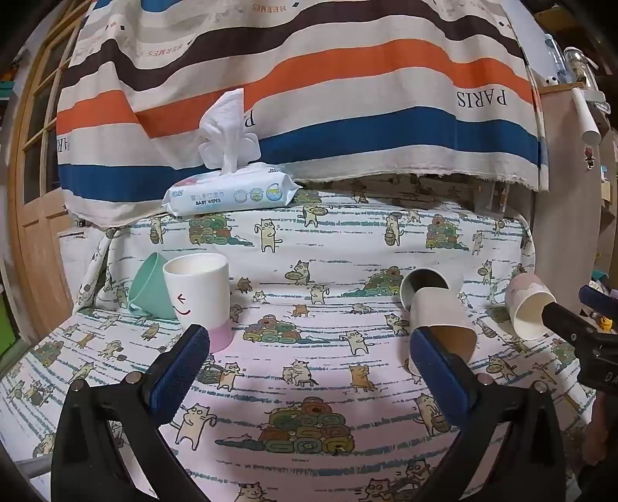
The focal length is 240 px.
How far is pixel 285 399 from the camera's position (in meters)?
0.195

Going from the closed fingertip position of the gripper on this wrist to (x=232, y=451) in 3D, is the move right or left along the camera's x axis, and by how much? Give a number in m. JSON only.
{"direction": "left", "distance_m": 0.059}

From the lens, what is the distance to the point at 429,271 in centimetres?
30.9

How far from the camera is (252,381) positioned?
216 millimetres

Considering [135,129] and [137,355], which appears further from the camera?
[135,129]

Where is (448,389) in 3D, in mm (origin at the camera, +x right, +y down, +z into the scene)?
(50, 46, 64)

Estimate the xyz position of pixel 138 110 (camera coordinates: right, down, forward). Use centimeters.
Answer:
(-30.8, -26.8, 28.6)

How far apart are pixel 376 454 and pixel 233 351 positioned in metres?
0.196

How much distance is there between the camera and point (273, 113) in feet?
1.188

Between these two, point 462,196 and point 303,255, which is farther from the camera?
point 462,196

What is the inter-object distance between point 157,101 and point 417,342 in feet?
1.608

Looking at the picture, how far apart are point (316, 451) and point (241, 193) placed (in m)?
0.329

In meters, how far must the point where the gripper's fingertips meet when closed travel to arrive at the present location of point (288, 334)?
0.182

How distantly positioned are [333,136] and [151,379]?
410 mm

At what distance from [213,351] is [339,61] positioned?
48.5 cm

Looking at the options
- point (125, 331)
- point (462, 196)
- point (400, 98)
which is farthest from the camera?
point (462, 196)

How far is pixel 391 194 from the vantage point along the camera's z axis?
1.552ft

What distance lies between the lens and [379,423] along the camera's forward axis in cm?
16.2

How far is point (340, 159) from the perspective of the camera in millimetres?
393

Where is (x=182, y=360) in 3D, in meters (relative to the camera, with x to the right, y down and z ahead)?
(-0.049, 0.040, 0.077)

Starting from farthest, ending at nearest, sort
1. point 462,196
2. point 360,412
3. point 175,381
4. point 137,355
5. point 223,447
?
point 462,196 → point 137,355 → point 360,412 → point 223,447 → point 175,381

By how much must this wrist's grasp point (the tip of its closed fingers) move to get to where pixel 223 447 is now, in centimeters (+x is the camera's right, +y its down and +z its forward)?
(-6.7, 11.6, 0.5)

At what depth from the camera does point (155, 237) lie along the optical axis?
34.8 cm

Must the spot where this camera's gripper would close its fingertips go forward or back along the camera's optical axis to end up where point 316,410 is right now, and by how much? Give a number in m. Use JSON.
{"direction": "forward", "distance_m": 0.051}

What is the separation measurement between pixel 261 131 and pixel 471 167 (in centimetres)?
41.1

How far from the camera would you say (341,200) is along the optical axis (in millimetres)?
434

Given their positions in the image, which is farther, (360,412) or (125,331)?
(125,331)
